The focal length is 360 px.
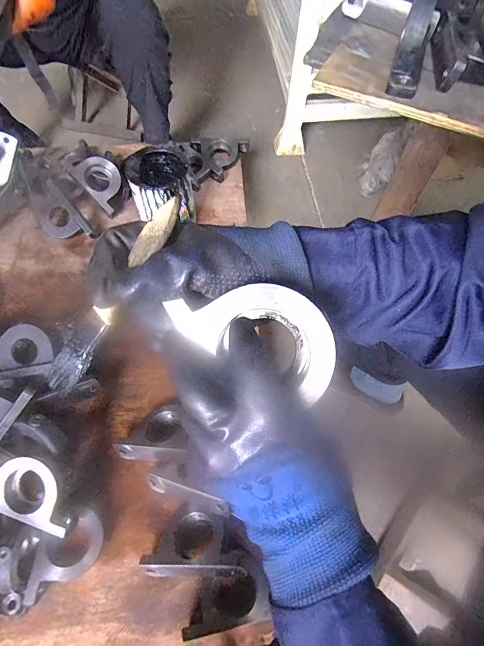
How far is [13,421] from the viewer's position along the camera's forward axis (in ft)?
1.716

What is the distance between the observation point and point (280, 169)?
3.622 feet

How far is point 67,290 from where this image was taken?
766mm

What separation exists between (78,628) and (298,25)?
125.1 centimetres

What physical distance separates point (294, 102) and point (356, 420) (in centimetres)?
86.8

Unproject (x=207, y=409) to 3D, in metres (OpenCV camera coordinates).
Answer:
(-0.021, 0.051, 0.213)

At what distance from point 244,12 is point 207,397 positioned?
186.7 cm

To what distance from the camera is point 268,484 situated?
0.206 meters

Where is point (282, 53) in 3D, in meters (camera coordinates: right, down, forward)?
(0.115, -0.767, 1.027)

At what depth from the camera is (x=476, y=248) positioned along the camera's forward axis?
0.268 m

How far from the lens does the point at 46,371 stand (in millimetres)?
593

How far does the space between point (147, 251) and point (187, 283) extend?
0.037 metres

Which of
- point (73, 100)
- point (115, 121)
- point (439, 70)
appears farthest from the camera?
point (115, 121)

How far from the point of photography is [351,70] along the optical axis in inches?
20.16

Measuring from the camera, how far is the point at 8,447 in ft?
1.831

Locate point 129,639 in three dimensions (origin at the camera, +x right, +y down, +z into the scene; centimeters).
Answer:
(-15.5, 43.7, 49.7)

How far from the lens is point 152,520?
571 mm

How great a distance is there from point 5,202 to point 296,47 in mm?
802

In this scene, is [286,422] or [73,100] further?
[73,100]

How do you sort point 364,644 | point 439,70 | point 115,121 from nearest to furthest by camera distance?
point 364,644, point 439,70, point 115,121

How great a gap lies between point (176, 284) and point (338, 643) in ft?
0.686

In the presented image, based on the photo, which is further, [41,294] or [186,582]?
[41,294]
